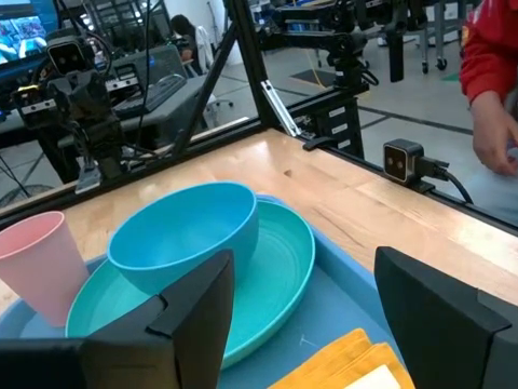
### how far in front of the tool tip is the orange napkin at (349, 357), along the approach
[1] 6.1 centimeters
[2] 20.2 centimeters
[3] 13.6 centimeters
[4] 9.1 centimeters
4

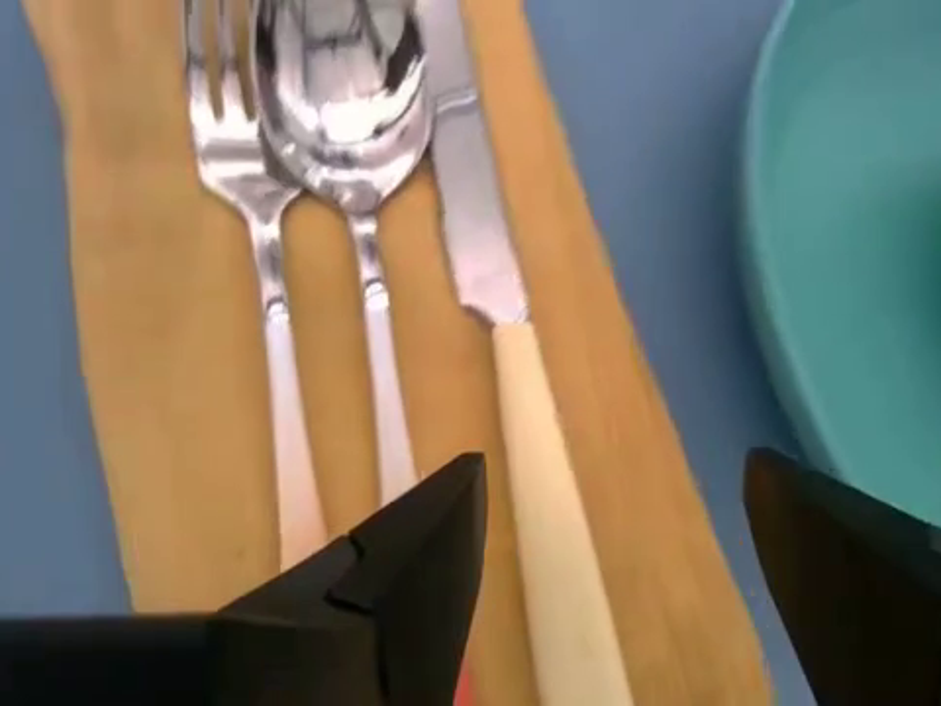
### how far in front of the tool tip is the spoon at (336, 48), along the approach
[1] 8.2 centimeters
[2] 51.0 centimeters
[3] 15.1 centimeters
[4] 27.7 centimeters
1

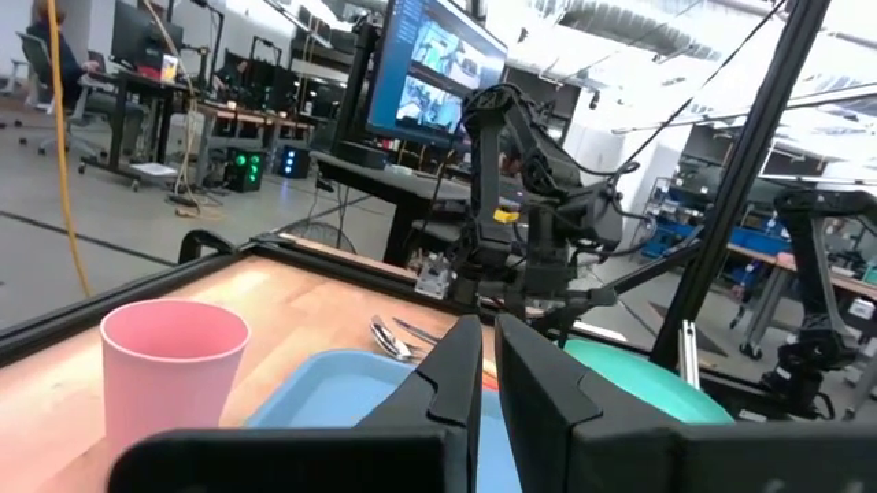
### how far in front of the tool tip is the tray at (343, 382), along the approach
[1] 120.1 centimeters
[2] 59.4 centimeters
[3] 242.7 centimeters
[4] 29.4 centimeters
4

